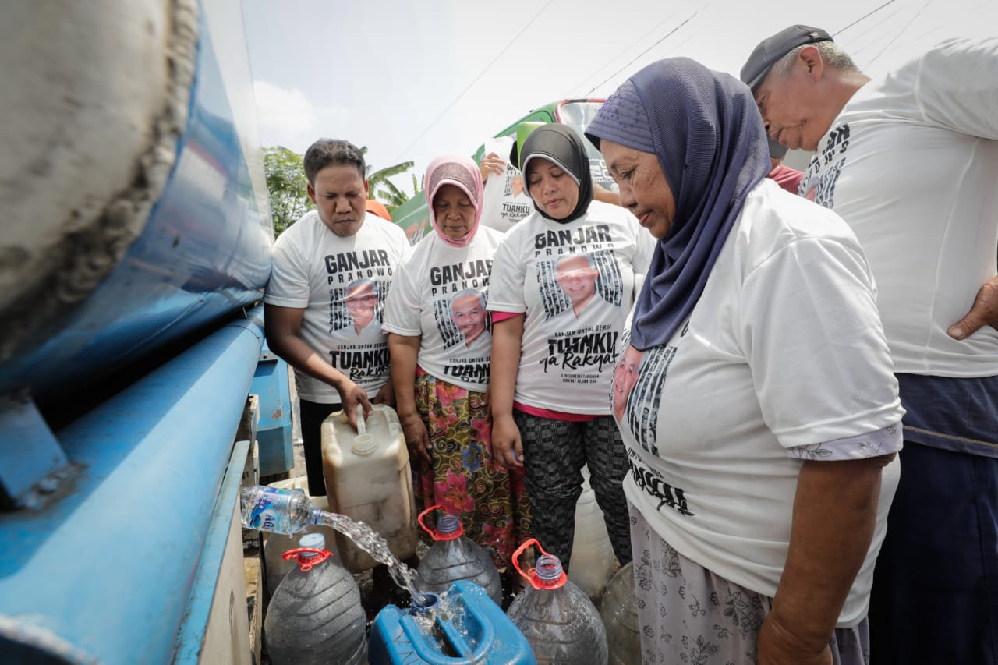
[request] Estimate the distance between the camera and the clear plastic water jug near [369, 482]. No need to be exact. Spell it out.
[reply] one thousand four hundred seventy-five millimetres
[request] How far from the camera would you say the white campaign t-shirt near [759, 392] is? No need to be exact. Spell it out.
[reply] seven hundred ninety-five millimetres
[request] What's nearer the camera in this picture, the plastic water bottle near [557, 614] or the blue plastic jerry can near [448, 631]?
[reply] the blue plastic jerry can
